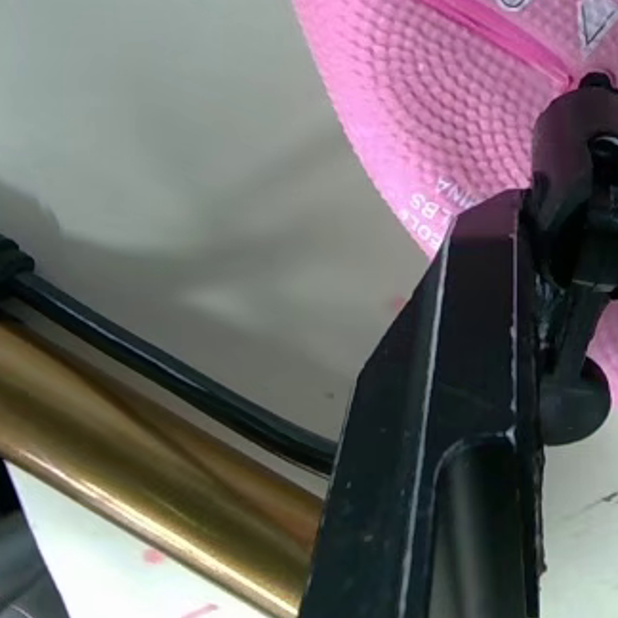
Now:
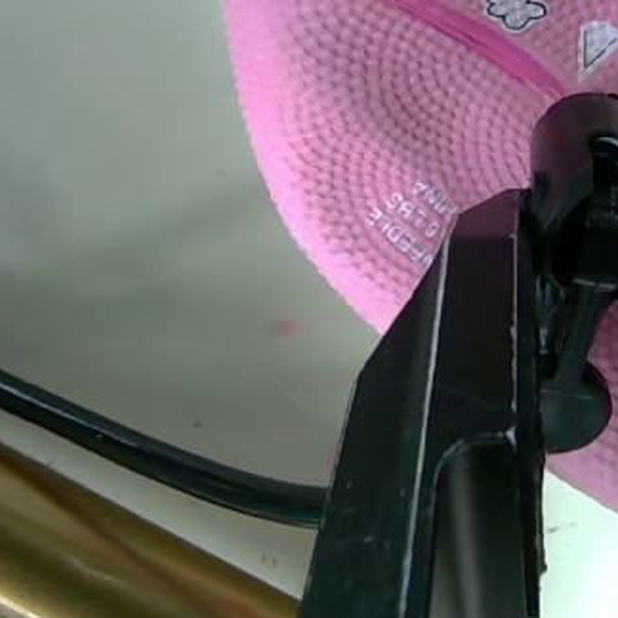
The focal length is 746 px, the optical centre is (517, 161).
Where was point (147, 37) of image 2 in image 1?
[253, 51]
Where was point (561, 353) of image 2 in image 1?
on the gripper
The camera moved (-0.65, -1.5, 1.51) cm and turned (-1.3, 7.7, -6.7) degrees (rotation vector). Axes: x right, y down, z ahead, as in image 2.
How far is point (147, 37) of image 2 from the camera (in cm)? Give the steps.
Match in image 1: (253, 51)
Lens distortion: small
With the camera's turn undone = (253, 51) rotated by (1.3, -7.7, 6.7) degrees = (150, -11)
Shift in y = -11 - 37 = -48 px
Pixels from centre = -11 - 161 = -172 px
Depth = (focal length × move down - pixels from centre × move ahead) / shift = (746 × (-1.5) - (-172) × 1.51) / (-48) = (-1119 - (-259.72)) / (-48) = -859.28 / (-48) = 17.9 cm
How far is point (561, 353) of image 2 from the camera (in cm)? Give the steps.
Match in image 1: it moves with the camera, so can't triangulate
Depth ≈ 9.5 cm
